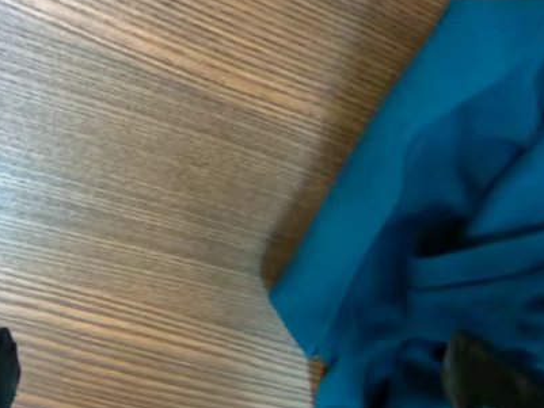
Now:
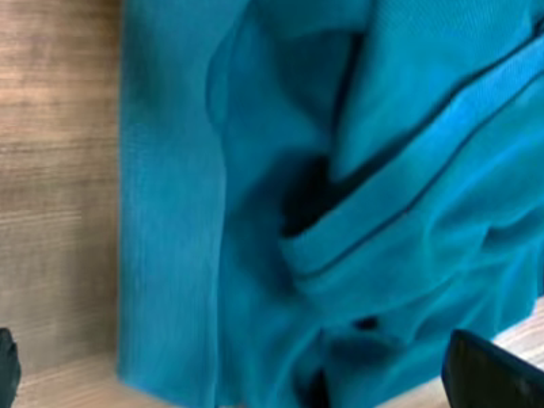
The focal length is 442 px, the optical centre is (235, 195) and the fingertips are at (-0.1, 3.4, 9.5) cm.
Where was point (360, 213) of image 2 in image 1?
[473, 264]
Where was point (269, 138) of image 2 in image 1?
[431, 190]
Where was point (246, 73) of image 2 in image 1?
[438, 145]
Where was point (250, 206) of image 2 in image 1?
[400, 228]
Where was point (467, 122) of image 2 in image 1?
out of view
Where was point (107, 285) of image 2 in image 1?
[292, 237]
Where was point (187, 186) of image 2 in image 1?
[369, 196]
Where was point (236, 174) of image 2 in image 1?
[402, 202]
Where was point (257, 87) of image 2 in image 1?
[440, 155]
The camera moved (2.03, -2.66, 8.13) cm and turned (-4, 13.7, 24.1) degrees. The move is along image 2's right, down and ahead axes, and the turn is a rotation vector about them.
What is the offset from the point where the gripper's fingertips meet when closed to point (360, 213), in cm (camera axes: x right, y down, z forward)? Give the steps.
In image 1: (473, 264)
Lens distortion: small
Without the rotation = (473, 264) rotated by (4, -13.7, -24.1) degrees = (353, 156)
Disparity in y = 156 - 213 = -57 px
Pixels from centre = 156 - 195 = -39 px
Depth = (focal length · move down - pixels from centre · move ahead) / disparity = (442 · (-2.66) - (-39) · 8.13) / (-57) = (-1175.72 - (-317.07)) / (-57) = -858.65 / (-57) = 15.1 cm
Right of the camera = (x - centre x) · depth / focal length = (360 - 235) · 15.1 / 442 = 4.3 cm
Down from the camera = (y - centre y) · depth / focal length = (213 - 195) · 15.1 / 442 = 0.6 cm
From the fingertips = (right, down, depth) - fingertips = (4.3, 0.6, 15.1) - (-0.1, 3.4, 9.5) = (4.4, -2.8, 5.6) cm
Between the fingers? no
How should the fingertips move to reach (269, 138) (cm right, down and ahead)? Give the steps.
In image 1: (431, 190)
Lens distortion: small
Without the rotation = (431, 190) rotated by (4, -13.7, -24.1) degrees = (295, 107)
Disparity in y = 107 - 138 = -31 px
Pixels from centre = 107 - 195 = -88 px
Depth = (focal length · move down - pixels from centre · move ahead) / disparity = (442 · (-2.66) - (-88) · 8.13) / (-31) = (-1175.72 - (-715.44)) / (-31) = -460.28 / (-31) = 14.8 cm
Right of the camera = (x - centre x) · depth / focal length = (269 - 235) · 14.8 / 442 = 1.1 cm
Down from the camera = (y - centre y) · depth / focal length = (138 - 195) · 14.8 / 442 = -1.9 cm
From the fingertips = (right, down, depth) - fingertips = (1.1, -1.9, 14.8) - (-0.1, 3.4, 9.5) = (1.2, -5.3, 5.3) cm
Between the fingers? no
